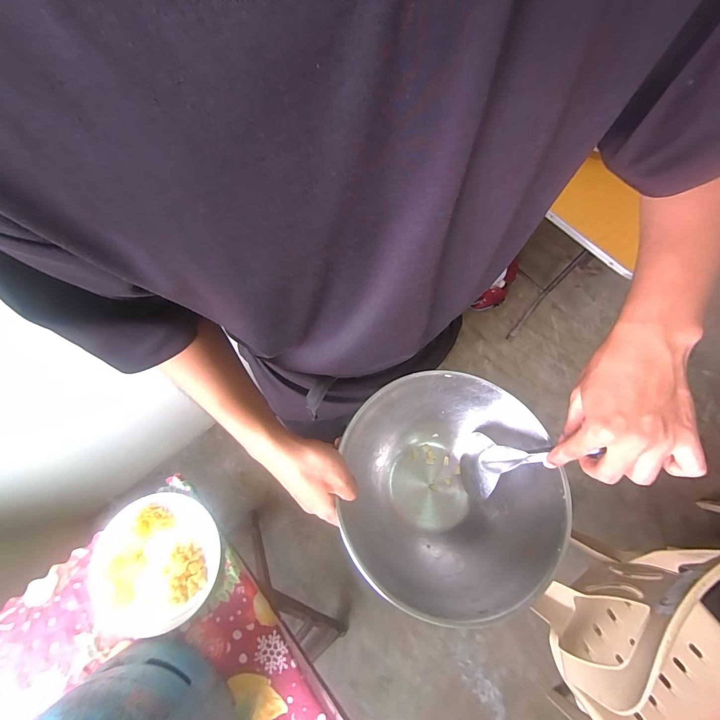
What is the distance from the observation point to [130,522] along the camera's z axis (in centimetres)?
59.8

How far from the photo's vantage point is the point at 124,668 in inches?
18.49

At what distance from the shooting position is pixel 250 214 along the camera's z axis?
0.560ft

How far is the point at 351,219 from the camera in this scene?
0.191 metres

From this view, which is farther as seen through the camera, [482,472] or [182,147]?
[482,472]

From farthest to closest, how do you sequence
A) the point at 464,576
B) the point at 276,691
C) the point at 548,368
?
the point at 548,368
the point at 276,691
the point at 464,576

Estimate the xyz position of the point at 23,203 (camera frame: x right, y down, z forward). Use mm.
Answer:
(-155, -72, 154)

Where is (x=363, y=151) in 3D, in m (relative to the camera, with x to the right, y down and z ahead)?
(0.002, -0.100, 0.161)

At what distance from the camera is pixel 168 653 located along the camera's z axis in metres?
0.514

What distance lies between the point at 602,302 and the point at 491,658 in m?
1.449

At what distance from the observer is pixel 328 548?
1154 mm

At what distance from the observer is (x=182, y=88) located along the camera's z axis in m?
0.126

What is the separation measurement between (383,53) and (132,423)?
1153 millimetres

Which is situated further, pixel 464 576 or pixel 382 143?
pixel 464 576

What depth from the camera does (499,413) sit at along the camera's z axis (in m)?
0.411

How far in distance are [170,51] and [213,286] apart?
4.62 inches

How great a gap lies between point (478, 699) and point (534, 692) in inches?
8.30

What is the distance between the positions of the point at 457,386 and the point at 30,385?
76.0 cm

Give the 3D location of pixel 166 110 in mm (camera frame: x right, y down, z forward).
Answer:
(-75, -97, 131)

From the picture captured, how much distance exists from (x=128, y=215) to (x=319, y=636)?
130.5 cm

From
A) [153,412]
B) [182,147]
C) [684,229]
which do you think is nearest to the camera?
[182,147]

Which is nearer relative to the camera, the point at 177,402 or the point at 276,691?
the point at 276,691

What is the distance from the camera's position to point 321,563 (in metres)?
1.156
